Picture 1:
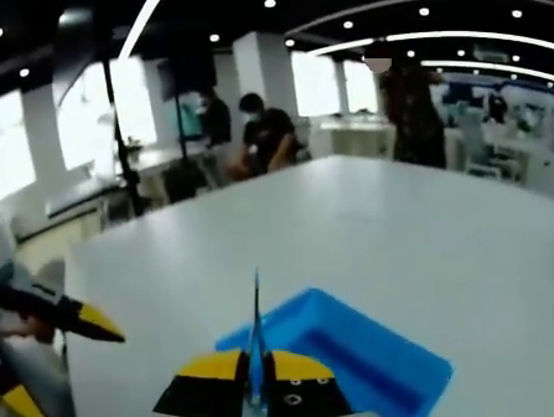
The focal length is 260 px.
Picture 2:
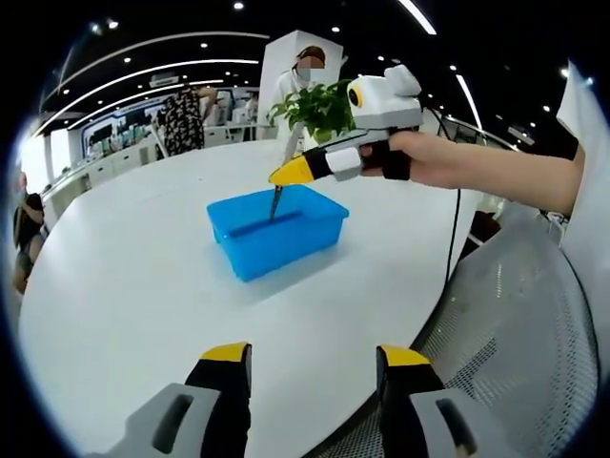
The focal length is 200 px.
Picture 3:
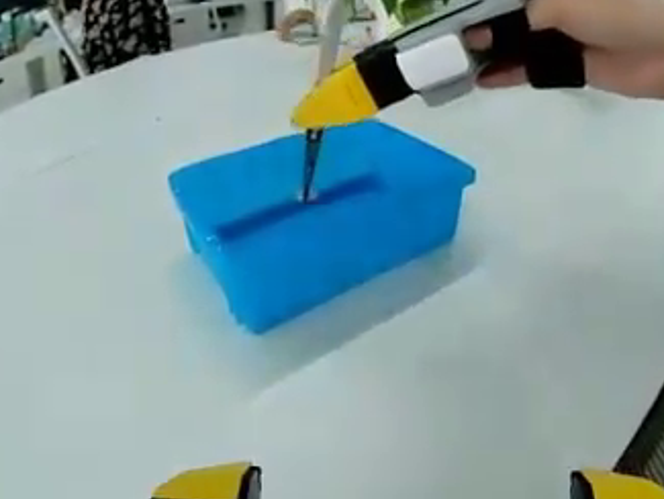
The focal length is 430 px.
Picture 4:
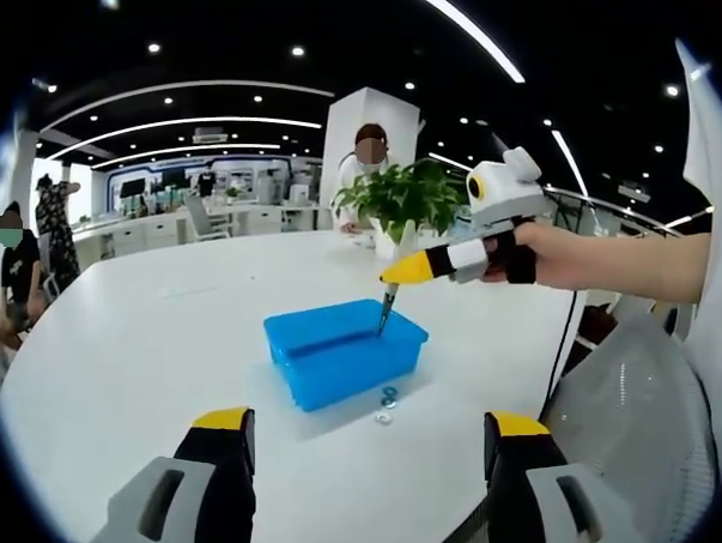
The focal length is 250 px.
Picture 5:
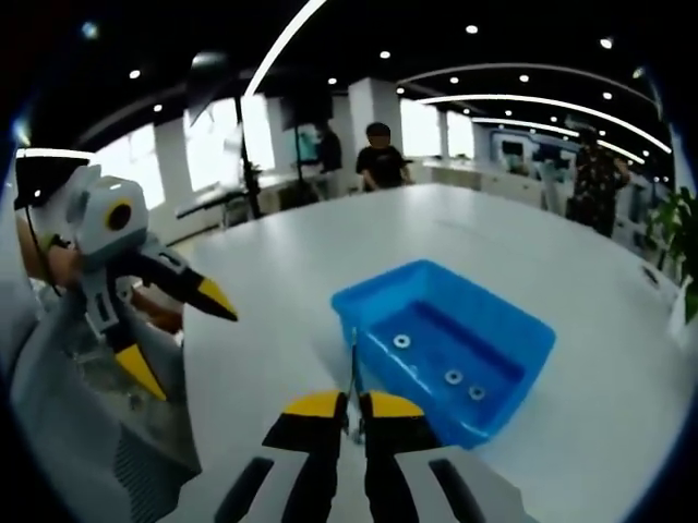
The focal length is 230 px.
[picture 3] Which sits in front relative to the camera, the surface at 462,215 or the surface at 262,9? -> the surface at 462,215
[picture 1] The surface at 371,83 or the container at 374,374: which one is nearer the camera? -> the container at 374,374
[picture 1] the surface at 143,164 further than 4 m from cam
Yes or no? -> no
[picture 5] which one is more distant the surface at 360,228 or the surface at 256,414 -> the surface at 360,228
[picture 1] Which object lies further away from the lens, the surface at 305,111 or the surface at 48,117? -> the surface at 305,111
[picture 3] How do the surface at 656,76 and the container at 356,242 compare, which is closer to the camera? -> the surface at 656,76
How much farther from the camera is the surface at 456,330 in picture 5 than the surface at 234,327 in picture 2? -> 0.04 m
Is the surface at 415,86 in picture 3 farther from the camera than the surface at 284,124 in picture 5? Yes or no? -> no
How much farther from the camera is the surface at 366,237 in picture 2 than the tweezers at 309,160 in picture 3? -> 0.09 m
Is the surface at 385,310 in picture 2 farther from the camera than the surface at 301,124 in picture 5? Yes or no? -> no
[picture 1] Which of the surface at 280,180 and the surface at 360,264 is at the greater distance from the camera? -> the surface at 280,180
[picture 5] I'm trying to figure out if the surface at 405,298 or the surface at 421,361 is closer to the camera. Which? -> the surface at 421,361
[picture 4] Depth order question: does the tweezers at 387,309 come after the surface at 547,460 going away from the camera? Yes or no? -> yes
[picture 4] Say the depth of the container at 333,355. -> approx. 0.32 m
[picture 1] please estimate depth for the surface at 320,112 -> approx. 5.16 m
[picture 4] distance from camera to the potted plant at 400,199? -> approx. 0.67 m
